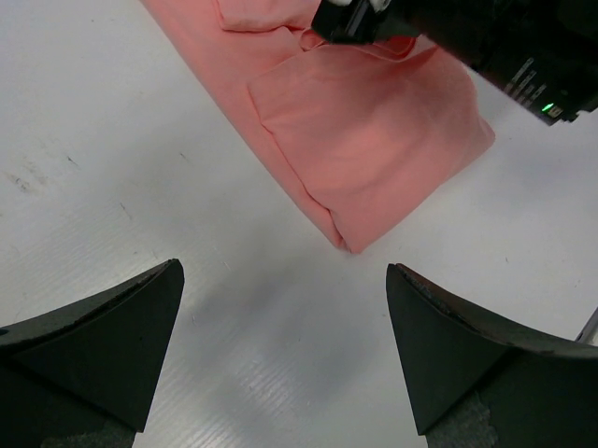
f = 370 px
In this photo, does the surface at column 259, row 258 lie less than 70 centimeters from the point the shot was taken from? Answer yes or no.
Yes
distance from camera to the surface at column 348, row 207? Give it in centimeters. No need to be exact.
33 centimeters
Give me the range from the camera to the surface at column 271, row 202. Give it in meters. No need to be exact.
0.32 meters
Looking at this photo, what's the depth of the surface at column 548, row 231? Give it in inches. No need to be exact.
15 inches
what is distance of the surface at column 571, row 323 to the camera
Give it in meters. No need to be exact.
0.37 meters
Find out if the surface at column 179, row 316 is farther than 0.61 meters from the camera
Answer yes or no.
No
